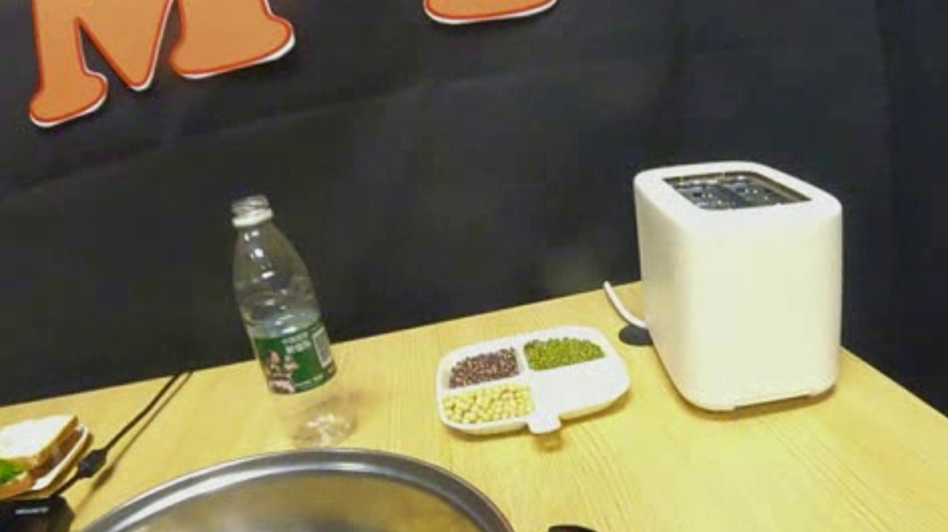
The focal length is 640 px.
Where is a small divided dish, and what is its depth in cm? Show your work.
Pixel: (509, 398)
Edge pixels: (437, 400), (623, 366)
Apparent span = √((623 − 437)² + (400 − 366)²) = 189 px
True span ≈ 15.1 cm
Depth = focal length × true span ÷ apparent span = 640 × 15.1 ÷ 189 = 51.1 cm
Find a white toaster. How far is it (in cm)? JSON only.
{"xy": [742, 227], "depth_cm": 37.8}
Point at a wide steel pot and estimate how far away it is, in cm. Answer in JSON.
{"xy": [376, 508], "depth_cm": 32.7}
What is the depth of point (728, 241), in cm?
38.1
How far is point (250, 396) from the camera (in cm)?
61.3
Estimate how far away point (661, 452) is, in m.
0.41
